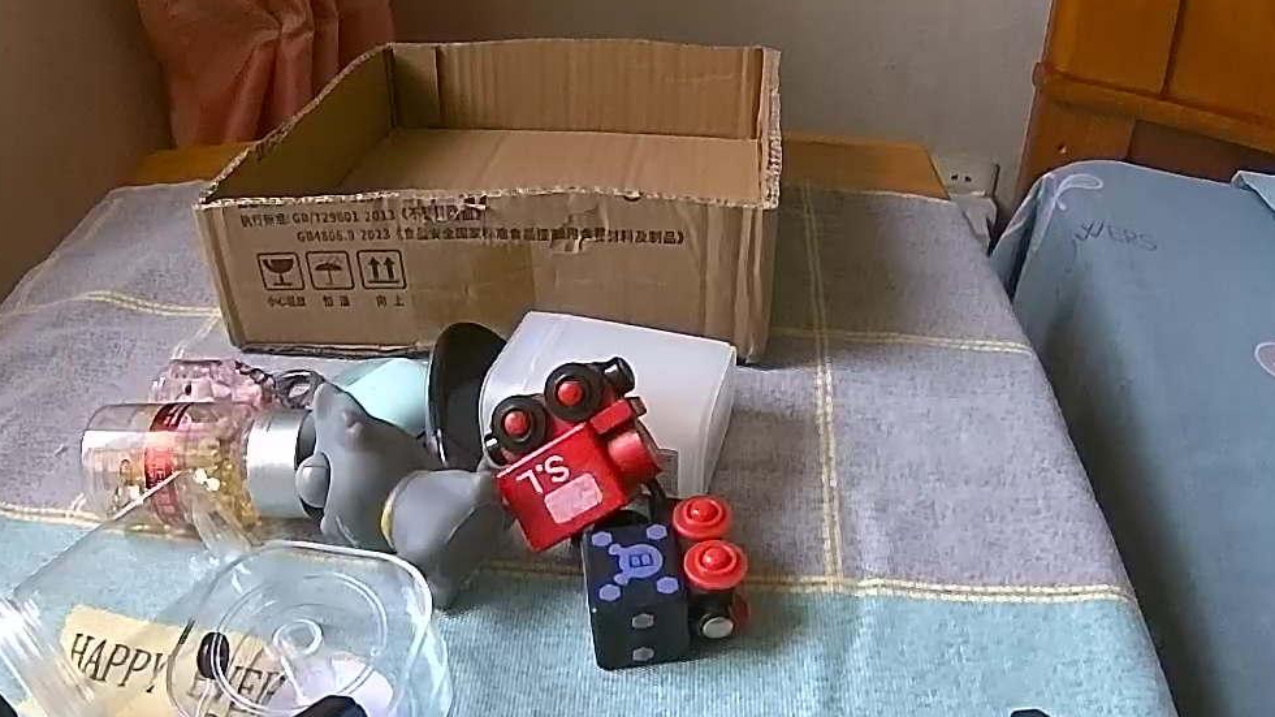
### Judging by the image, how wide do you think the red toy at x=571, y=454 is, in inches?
~2.1 in

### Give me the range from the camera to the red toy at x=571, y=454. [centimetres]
~30.3 cm

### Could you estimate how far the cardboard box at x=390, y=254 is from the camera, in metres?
~0.382 m

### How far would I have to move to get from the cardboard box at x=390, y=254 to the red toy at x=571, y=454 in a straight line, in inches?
~5.7 in

